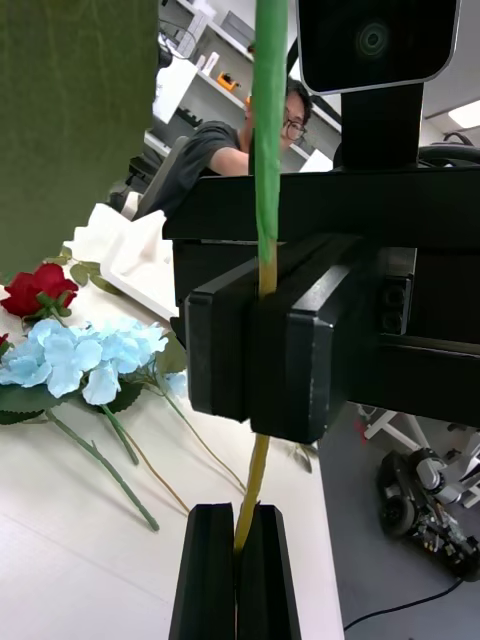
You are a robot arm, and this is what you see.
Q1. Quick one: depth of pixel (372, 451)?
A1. Around 267 cm.

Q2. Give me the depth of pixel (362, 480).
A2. I'd estimate 230 cm.

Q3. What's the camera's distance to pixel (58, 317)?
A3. 55 cm, roughly.

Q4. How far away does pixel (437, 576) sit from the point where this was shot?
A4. It's roughly 200 cm from the lens.

